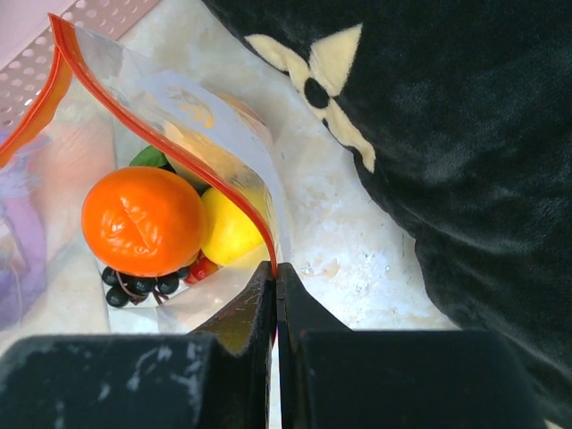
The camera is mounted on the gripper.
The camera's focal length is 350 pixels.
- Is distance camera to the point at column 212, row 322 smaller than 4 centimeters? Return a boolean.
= false
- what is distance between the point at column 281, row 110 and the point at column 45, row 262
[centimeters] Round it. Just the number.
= 29
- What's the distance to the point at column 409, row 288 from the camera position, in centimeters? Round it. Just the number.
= 36
